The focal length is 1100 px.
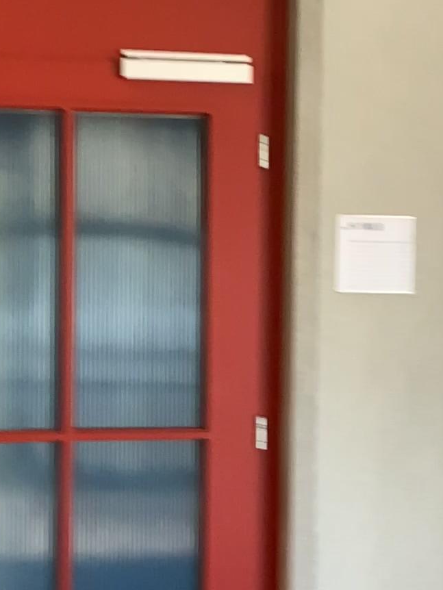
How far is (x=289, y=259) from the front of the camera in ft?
9.88

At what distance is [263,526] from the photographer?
10.0 ft

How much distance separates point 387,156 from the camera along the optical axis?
9.80ft

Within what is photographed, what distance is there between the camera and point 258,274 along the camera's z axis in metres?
3.03

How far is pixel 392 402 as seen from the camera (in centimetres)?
301

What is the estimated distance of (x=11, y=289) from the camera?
306 centimetres

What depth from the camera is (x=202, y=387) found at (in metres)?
3.05

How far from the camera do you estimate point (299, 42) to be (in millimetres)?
2969

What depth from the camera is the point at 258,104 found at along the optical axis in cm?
303
